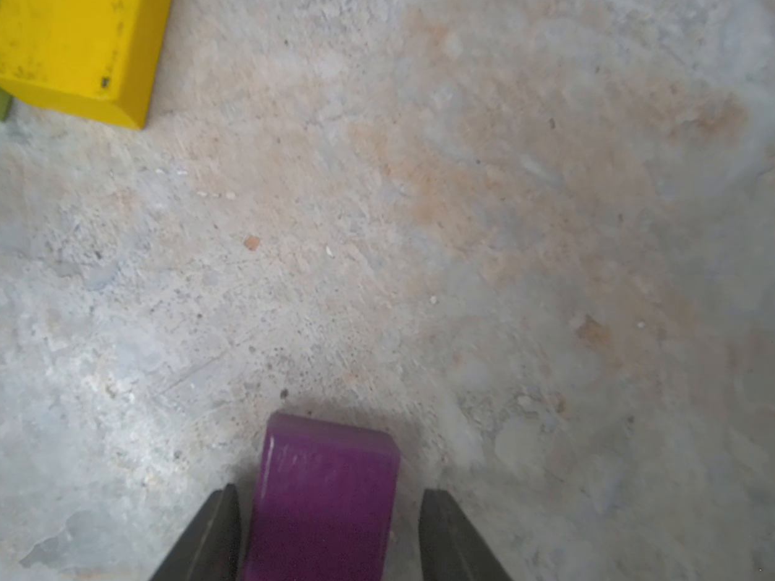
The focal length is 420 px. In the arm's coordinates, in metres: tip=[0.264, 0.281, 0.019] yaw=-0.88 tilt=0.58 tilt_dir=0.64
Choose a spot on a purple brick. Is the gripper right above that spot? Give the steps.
Purple brick: at (329, 468)
Going straight down, the gripper lands at: (335, 504)
Error right in the image ~ -0.001 m
Error up in the image ~ 0.011 m
Image right, in the arm's axes = (cos(yaw), sin(yaw)) = (cos(-0.88), sin(-0.88)) = (0.637, -0.771)
Image up, in the arm's axes = (-sin(yaw), cos(yaw)) = (0.771, 0.637)
Move = error right * image right + error up * image up = -0.001 * (0.637, -0.771) + 0.011 * (0.771, 0.637) = (0.008, 0.008) m
Goal = tip + move = (0.264, 0.281) + (0.008, 0.008) = (0.272, 0.289) m
Distance to move = sqrt(0.008**2 + 0.008**2) = 0.011 m
Lined up (within 0.02 m)? 0.011 < 0.02, so yes
